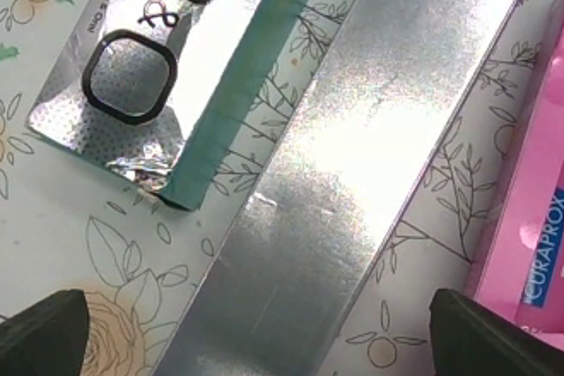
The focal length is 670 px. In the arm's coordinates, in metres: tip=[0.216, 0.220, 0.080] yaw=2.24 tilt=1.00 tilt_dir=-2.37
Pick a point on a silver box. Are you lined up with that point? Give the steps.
Silver box: at (270, 305)
Spot straight below the gripper: (271, 305)
Gap right in the image ≈ -0.001 m
Gap up in the image ≈ 0.001 m
Image right, in the arm's axes = (cos(yaw), sin(yaw)) = (cos(2.24), sin(2.24)) = (-0.620, 0.784)
Image up, in the arm's axes = (-sin(yaw), cos(yaw)) = (-0.784, -0.620)
Move = gap right × image right + gap up × image up = -0.001 × (-0.620, 0.784) + 0.001 × (-0.784, -0.620) = (0.000, -0.001) m
Target = tip + move = (0.216, 0.220) + (0.000, -0.001) = (0.216, 0.219) m
Length of the move = √(0.000² + (-0.001)²) = 0.001 m
Lined up (within 0.02 m)? 0.001 < 0.02, so yes
